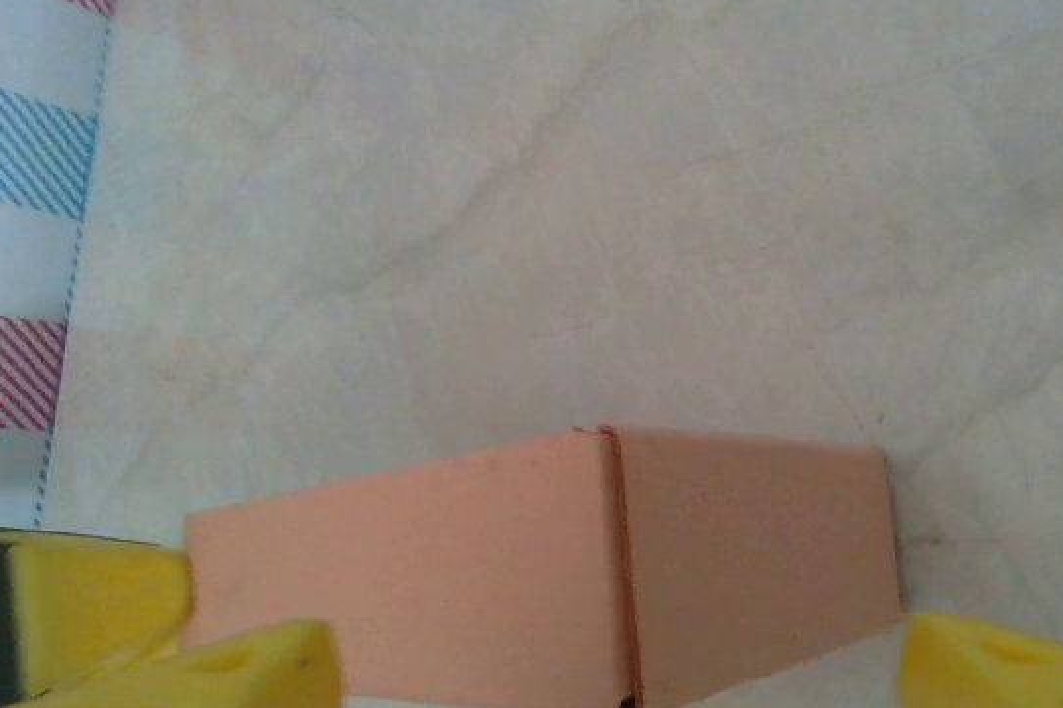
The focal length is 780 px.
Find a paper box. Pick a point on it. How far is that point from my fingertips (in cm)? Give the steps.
Where the fingertips would meet: pixel (616, 657), depth ≈ 9.3 cm
Paper box: pixel (610, 570), depth ≈ 10.7 cm
Ahead = object depth - fingertip depth = 10.7 - 9.3 = 1.4 cm
Right of the fingertips ≈ -0.1 cm
Down from the fingertips ≈ -0.7 cm
Total distance = √(ahead² + right² + down²) = √(1.4² + (-0.1)² + (-0.7)²) = 1.6 cm
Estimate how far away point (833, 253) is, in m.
0.206
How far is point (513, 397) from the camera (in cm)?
27.5
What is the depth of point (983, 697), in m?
0.074
